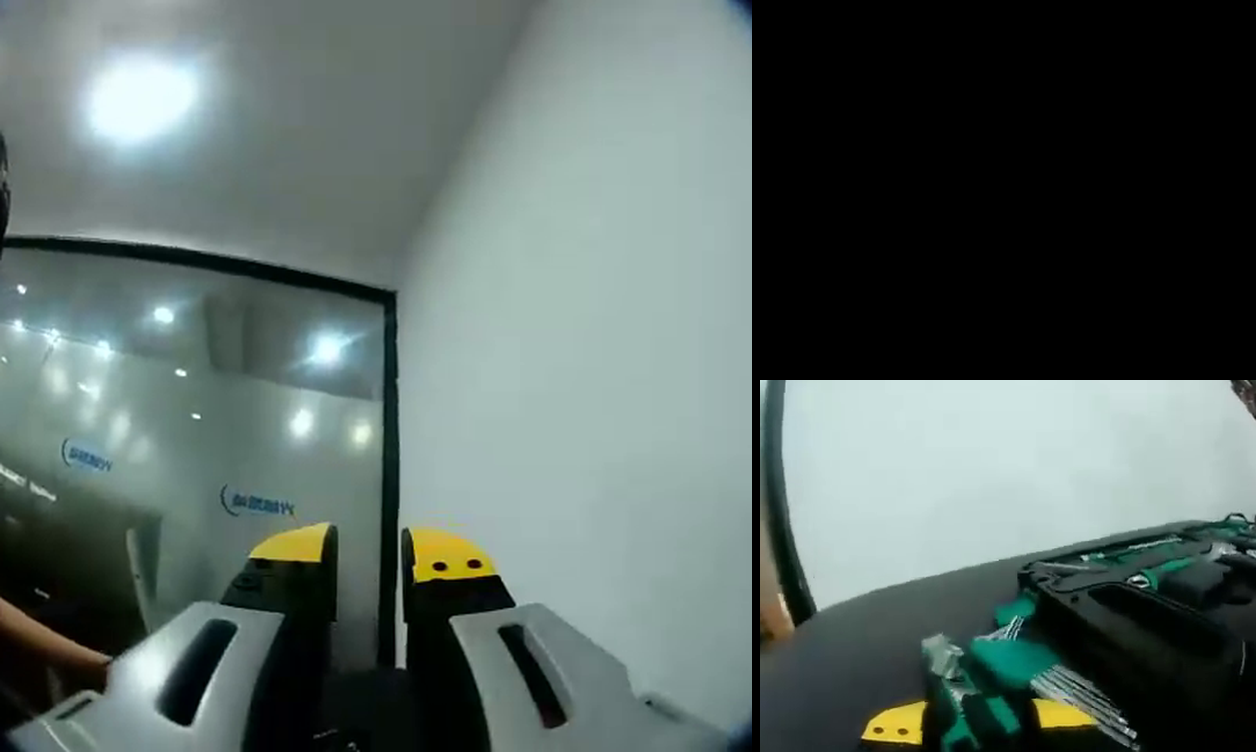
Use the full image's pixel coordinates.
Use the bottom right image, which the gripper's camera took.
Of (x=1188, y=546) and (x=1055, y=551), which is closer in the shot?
(x=1188, y=546)

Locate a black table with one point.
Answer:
(830, 666)

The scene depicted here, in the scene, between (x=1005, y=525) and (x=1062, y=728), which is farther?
(x=1005, y=525)

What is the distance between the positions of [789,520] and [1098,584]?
0.69 meters

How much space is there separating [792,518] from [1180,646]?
0.74m

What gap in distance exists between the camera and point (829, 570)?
49.2 centimetres

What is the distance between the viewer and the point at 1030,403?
51.9 centimetres

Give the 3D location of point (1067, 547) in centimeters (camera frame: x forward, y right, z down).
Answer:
(54.6, 13.5, -4.4)

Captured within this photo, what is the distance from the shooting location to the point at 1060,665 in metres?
0.12

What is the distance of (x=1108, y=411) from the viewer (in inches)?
21.81

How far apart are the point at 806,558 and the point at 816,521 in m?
0.10

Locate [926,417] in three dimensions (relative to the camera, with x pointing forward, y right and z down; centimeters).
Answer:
(48.1, -17.9, -35.7)

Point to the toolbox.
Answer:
(1166, 632)

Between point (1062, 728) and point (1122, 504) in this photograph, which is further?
point (1122, 504)

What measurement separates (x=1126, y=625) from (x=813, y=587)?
26.51 inches

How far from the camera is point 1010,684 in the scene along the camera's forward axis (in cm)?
11.2

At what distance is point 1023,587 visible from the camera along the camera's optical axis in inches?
9.64

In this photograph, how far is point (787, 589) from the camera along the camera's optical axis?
1.423 ft

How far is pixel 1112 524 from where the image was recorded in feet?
2.00
